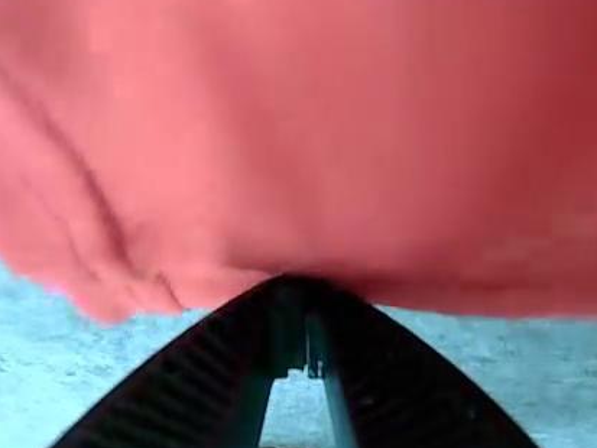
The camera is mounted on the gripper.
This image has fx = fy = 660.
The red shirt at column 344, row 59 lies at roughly 9.1 cm from the camera.
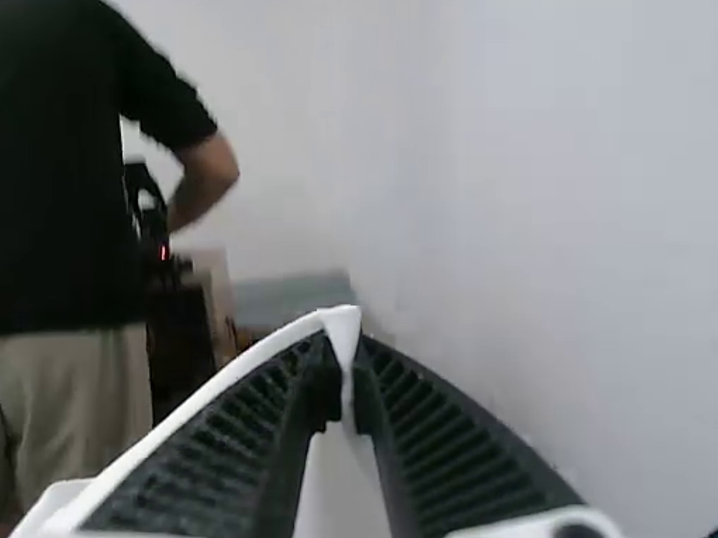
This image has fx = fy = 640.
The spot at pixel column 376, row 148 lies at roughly 115.3 cm from the camera.
